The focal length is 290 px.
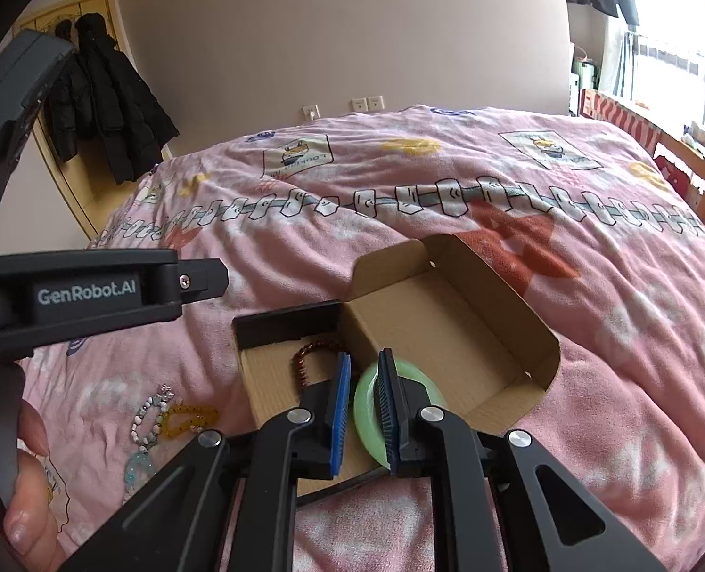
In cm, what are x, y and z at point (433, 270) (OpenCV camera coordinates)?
(8.0, -1.5, 28.0)

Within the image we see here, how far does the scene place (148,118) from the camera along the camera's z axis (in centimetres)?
129.4

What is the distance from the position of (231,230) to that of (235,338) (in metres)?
0.26

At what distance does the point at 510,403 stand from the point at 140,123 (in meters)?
2.01

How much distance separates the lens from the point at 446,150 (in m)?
0.43

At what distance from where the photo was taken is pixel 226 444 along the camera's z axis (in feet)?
0.21

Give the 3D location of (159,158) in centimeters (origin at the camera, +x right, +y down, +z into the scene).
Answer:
(-122.5, -80.0, 140.4)

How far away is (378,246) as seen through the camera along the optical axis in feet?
1.11

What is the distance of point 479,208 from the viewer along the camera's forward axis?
1.119ft

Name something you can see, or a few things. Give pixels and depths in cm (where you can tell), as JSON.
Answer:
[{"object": "open cardboard box", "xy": [452, 314], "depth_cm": 24.2}, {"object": "green jade bangle", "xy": [405, 372]}, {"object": "dark red bead bracelet", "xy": [307, 349]}]

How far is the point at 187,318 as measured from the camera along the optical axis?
1.088 feet

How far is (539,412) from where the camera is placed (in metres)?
0.17

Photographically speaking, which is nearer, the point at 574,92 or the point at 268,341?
the point at 268,341

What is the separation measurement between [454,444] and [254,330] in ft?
0.67

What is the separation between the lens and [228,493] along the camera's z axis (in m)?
0.06

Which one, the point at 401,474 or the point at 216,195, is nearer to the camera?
the point at 401,474

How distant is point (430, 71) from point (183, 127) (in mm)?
1688

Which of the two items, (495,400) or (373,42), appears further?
(373,42)
